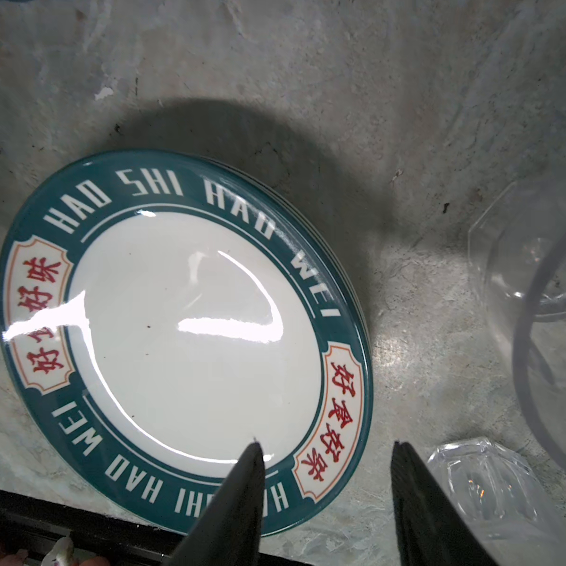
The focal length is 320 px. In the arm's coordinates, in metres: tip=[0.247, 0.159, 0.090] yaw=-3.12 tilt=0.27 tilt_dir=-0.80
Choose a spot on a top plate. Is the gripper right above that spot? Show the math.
Top plate: at (183, 337)
Spot straight below the gripper: (344, 364)
Offset right in the picture ≈ -0.093 m
Offset up in the picture ≈ -0.004 m
Picture right, in the arm's axes = (cos(yaw), sin(yaw)) = (cos(-3.12), sin(-3.12)) = (-1.000, -0.022)
Picture up, in the arm's axes = (-sin(yaw), cos(yaw)) = (0.022, -1.000)
Move = offset right × picture right + offset up × picture up = -0.093 × (-1.000, -0.022) + (-0.004) × (0.022, -1.000) = (0.093, 0.006) m
Goal = tip + move = (0.247, 0.159) + (0.093, 0.006) = (0.340, 0.165) m
Distance to move = √(0.093² + 0.006²) = 0.093 m
Lined up (within 0.02 m)? 0.093 ≥ 0.02, so no
